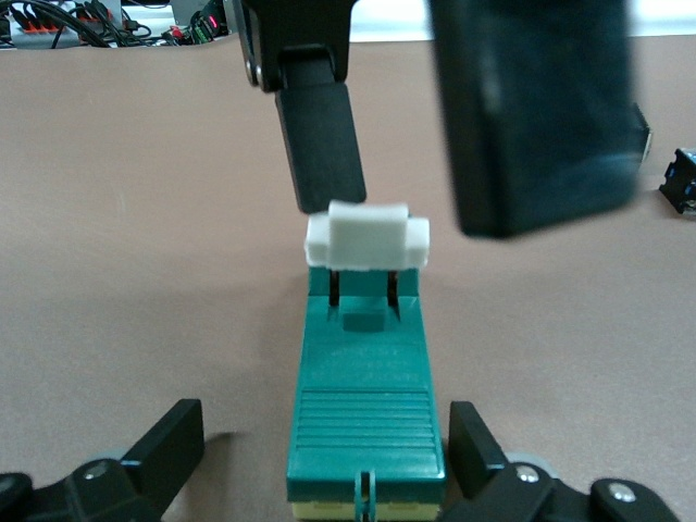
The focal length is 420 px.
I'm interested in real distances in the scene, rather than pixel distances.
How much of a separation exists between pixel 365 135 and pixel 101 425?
28.4cm

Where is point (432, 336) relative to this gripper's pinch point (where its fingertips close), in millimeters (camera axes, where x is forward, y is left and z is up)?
(22, -46, 31)

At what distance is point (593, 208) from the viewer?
86mm

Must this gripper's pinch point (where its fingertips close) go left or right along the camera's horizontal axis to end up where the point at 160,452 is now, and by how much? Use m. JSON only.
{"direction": "left", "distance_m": 0.044}

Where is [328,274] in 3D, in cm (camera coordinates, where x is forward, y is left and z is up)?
(15.9, 0.8, -0.3)

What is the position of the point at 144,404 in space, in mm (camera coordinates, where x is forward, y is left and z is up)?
(162, 80, -53)

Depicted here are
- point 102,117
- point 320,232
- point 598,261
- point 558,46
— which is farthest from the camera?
point 102,117

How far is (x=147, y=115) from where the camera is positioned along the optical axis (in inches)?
15.64

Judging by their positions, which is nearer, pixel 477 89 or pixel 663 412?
pixel 477 89

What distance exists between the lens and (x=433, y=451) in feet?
0.379

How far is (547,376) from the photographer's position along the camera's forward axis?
6.67 inches

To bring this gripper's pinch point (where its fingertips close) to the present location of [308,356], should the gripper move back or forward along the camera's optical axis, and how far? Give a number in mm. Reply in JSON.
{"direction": "back", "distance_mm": 25}

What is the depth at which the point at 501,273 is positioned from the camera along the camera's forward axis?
218 millimetres

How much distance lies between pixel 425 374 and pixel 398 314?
0.089 ft

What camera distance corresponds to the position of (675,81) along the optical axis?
0.463m

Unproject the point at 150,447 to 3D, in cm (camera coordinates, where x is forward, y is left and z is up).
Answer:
(11.7, 5.6, -5.1)

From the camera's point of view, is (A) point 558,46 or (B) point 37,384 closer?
(A) point 558,46

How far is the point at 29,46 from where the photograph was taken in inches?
24.54

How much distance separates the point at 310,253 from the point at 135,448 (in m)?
0.076

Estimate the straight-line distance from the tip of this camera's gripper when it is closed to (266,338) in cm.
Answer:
4.6

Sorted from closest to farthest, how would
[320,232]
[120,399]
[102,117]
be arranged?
1. [320,232]
2. [120,399]
3. [102,117]

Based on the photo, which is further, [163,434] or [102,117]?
[102,117]

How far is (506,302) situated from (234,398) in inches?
5.14

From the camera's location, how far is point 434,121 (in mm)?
379

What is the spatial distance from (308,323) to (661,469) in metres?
0.129

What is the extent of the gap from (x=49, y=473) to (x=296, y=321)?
0.104 meters

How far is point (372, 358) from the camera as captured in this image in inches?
5.46
